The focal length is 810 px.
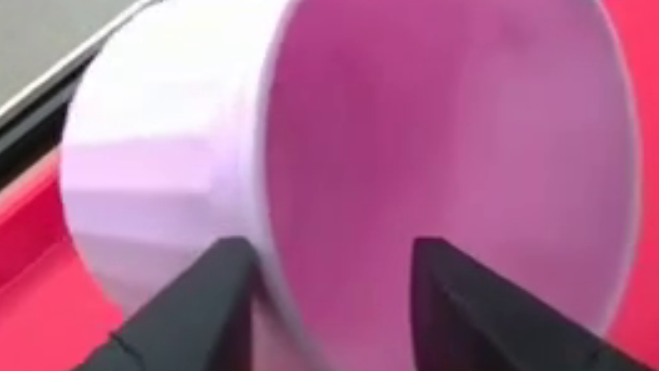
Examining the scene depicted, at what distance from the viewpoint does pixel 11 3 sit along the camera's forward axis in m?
1.72

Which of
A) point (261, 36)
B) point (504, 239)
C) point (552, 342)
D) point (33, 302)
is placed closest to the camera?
point (552, 342)

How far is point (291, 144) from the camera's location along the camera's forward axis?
16.1 centimetres

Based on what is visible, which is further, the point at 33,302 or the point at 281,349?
the point at 33,302

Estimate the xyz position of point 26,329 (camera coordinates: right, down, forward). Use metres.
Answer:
(-0.126, 0.059, 0.330)

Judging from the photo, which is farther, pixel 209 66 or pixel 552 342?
pixel 209 66

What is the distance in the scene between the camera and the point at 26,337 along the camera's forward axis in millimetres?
328

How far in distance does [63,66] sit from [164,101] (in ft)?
0.96

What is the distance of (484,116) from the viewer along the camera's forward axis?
163mm

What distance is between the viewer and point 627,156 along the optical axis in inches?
6.05

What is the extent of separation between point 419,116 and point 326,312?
0.04 metres

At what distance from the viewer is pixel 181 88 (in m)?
0.12

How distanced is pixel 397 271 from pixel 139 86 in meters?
0.06

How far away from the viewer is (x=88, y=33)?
1636mm

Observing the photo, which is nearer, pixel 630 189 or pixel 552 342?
pixel 552 342

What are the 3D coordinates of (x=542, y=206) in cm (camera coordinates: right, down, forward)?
(4.0, 0.4, 15.8)

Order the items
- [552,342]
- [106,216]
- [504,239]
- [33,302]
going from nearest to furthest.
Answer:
[552,342] < [106,216] < [504,239] < [33,302]

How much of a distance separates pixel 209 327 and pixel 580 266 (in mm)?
94

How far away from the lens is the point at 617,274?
0.15m

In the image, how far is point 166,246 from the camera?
0.12 meters

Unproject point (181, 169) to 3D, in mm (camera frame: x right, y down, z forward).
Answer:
(-21, -2, 116)

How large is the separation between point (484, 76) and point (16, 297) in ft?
0.82

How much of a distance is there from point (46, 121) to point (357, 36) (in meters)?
0.26
